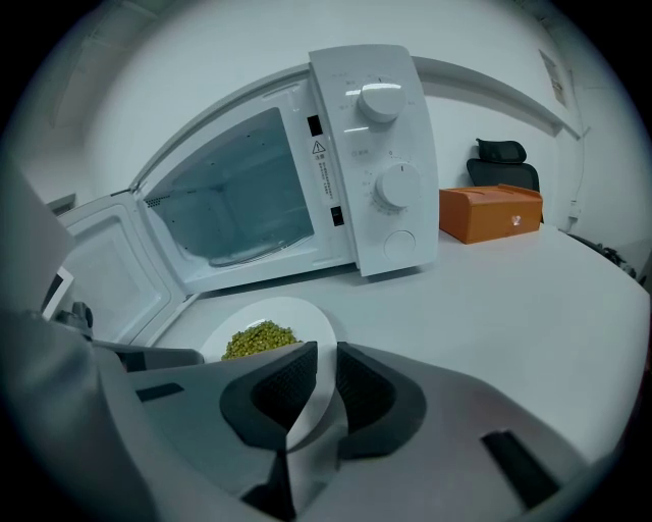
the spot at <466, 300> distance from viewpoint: 121 mm
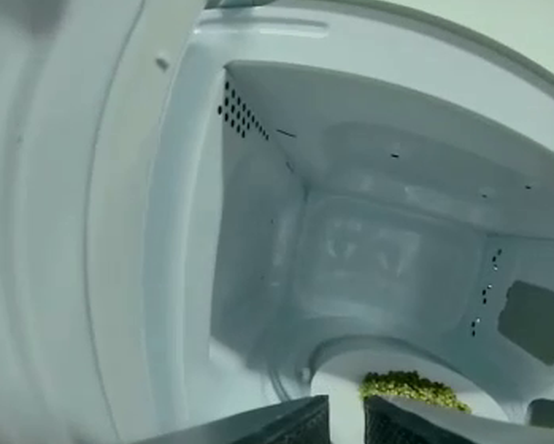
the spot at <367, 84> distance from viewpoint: 73 mm
